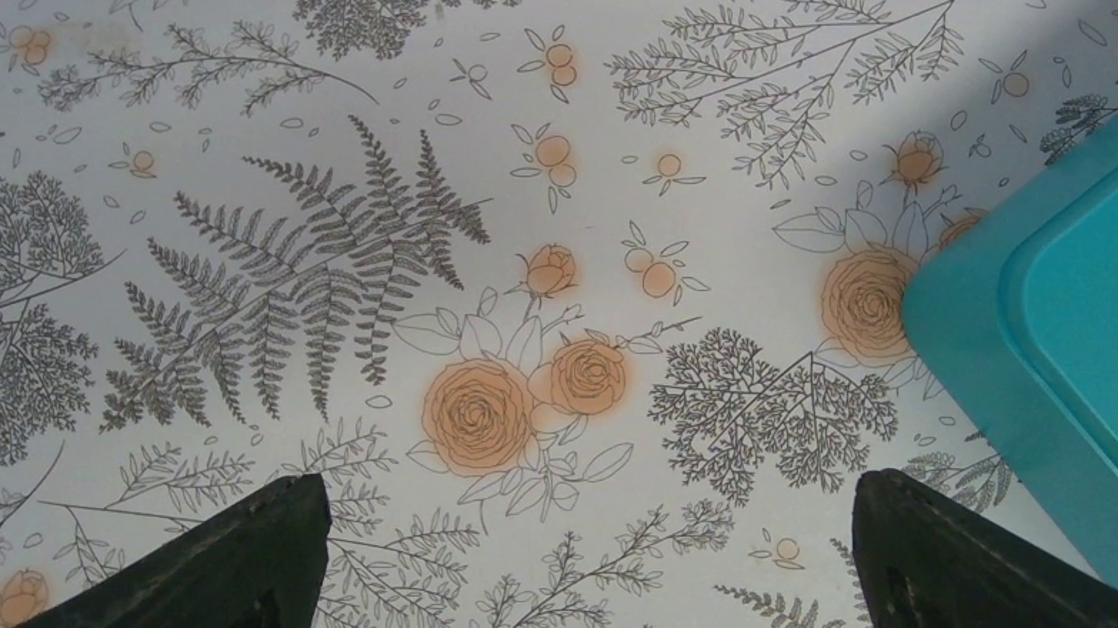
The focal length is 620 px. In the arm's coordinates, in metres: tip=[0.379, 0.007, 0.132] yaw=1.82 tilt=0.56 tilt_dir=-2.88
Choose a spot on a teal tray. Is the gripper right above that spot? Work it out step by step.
Teal tray: at (1041, 306)
Going straight down, the gripper lands at: (592, 427)
Offset right in the picture ≈ 0.120 m
Offset up in the picture ≈ 0.035 m
Picture right, in the arm's axes = (cos(yaw), sin(yaw)) = (cos(1.82), sin(1.82)) = (-0.247, 0.969)
Picture up, in the arm's axes = (-sin(yaw), cos(yaw)) = (-0.969, -0.247)
Move = offset right * picture right + offset up * picture up = 0.120 * (-0.247, 0.969) + 0.035 * (-0.969, -0.247) = (-0.064, 0.108) m
Target = tip + move = (0.379, 0.007) + (-0.064, 0.108) = (0.315, 0.115) m
Length of the move = sqrt((-0.064)^2 + 0.108^2) = 0.126 m
Lined up (within 0.02 m)? 0.126 >= 0.02, so no
